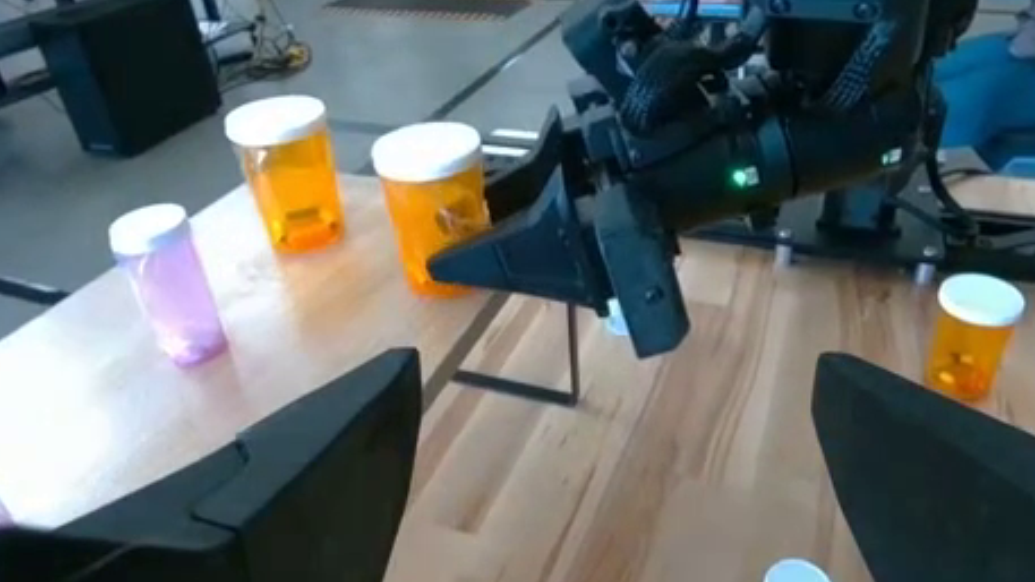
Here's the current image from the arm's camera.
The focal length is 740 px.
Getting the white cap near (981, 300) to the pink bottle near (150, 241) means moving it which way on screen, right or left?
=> left
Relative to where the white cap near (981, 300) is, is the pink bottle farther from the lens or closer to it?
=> closer
